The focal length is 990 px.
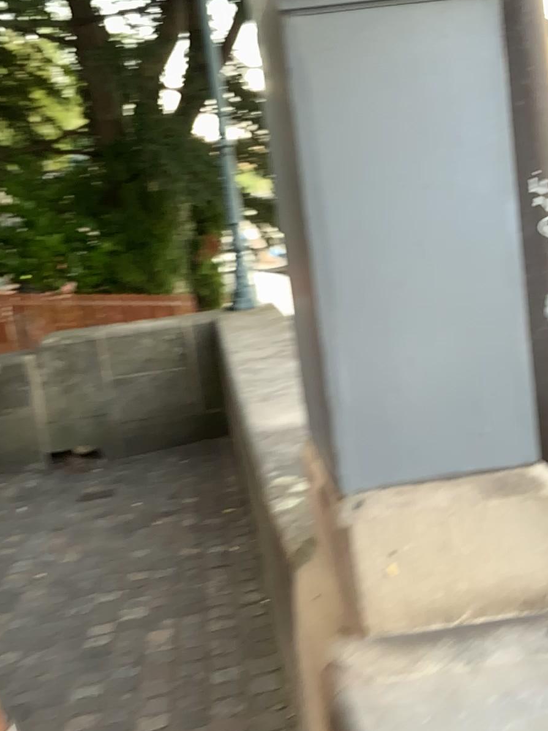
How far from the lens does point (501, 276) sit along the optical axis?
4.79ft

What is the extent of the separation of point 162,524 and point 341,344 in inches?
127

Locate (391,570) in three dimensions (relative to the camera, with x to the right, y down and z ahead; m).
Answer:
(0.18, 0.31, 1.50)

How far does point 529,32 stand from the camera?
162cm

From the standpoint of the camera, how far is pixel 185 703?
2.77 metres

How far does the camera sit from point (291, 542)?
2.06m

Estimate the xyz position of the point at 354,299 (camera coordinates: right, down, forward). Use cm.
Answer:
(12, -10, 145)

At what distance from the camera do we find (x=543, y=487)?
1.51m

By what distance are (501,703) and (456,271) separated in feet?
1.97

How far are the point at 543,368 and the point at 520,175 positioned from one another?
1.16 ft

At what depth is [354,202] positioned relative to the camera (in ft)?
4.67

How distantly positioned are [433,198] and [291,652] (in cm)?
113

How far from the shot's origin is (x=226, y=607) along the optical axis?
135 inches

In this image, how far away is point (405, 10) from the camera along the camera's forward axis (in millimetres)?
1376

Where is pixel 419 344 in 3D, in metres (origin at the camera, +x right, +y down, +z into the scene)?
(0.21, -0.03, 1.47)

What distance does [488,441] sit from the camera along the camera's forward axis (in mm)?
1504
